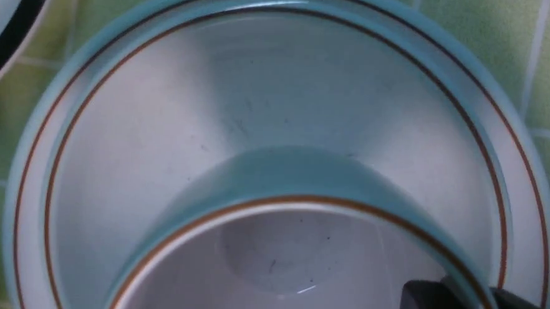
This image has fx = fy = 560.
[INFO] d(the bowl at pixel 282,81, the plate at pixel 537,194): 3.3 inches
[INFO] depth to the point at 423,160: 7.1 inches
[INFO] the point at 423,160–the point at 291,289 distance: 2.3 inches
[INFO] measured depth of the point at 299,269: 7.2 inches
[INFO] the point at 291,289 distance from lens: 7.2 inches
[INFO] the bowl at pixel 282,81 distance to camera: 7.2 inches
